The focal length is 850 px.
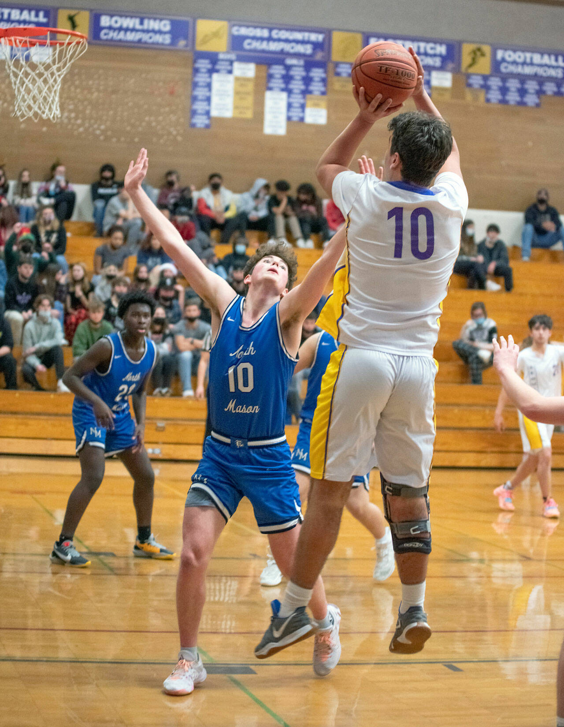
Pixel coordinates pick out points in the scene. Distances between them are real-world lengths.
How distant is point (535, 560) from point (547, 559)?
12 centimetres

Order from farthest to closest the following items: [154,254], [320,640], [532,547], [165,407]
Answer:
[154,254]
[165,407]
[532,547]
[320,640]

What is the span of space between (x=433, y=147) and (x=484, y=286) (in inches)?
478

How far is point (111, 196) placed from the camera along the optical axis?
14.5 metres

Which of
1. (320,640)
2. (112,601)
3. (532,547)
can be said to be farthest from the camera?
(532,547)

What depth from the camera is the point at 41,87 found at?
9945mm

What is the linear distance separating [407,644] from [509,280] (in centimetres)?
1249

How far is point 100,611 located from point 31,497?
359 centimetres

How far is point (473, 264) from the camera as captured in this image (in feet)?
48.8

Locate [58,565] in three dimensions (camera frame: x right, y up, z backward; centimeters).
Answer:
(-148, -134, -567)

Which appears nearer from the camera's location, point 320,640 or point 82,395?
point 320,640

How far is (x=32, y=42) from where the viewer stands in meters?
8.46

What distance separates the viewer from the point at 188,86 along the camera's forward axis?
1545 centimetres

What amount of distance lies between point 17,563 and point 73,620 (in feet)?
4.29

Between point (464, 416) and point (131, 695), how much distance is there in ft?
29.2

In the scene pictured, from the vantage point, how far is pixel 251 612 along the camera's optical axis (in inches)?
193

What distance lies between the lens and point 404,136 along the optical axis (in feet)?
10.1

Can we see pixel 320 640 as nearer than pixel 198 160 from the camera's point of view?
Yes

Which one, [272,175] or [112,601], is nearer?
[112,601]

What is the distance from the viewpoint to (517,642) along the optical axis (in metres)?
4.48

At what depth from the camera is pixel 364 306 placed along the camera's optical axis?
312 centimetres

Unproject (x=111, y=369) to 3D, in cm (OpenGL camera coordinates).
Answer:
(-116, -4, -582)

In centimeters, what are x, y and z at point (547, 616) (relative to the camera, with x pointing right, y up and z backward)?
(155, -148, -500)
